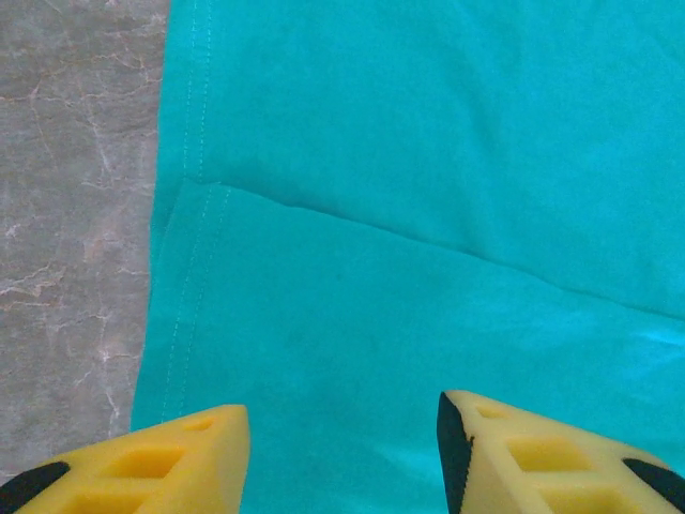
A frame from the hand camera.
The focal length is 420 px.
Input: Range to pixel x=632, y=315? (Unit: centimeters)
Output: 18.7 cm.
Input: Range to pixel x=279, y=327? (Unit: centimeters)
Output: 17.0 cm.
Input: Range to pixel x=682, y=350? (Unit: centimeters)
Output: 18.9 cm.
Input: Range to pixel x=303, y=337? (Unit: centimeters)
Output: 17.1 cm.
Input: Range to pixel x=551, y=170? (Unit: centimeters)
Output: 18.5 cm.
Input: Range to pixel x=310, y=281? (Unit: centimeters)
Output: 17.2 cm.
